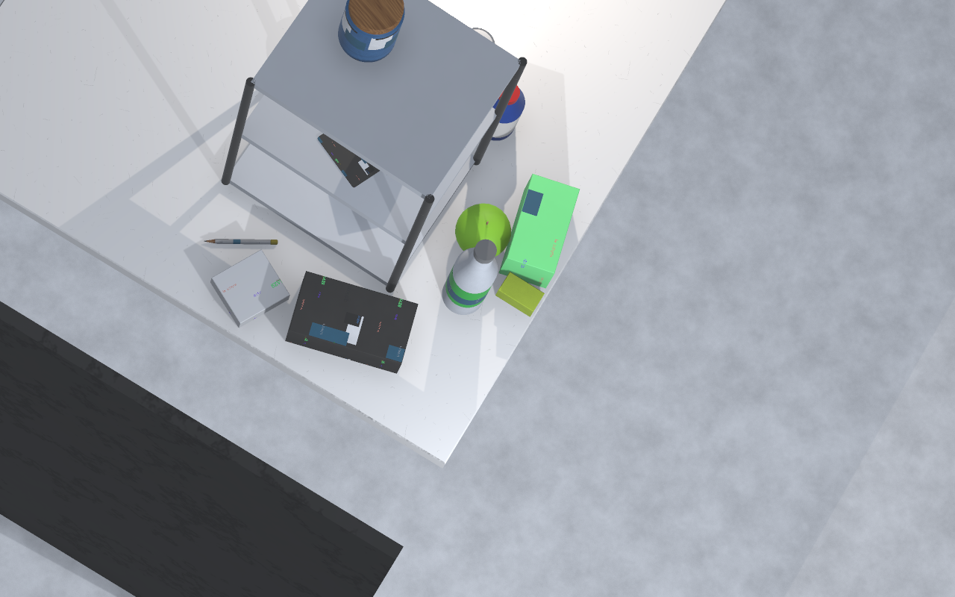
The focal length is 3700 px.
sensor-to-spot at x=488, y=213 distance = 5.2 meters
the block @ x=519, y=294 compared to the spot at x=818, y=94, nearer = the block @ x=519, y=294
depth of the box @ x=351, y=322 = 5.1 meters
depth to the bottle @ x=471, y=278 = 5.1 meters
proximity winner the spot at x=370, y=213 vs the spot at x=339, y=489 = the spot at x=370, y=213
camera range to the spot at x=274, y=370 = 6.0 meters
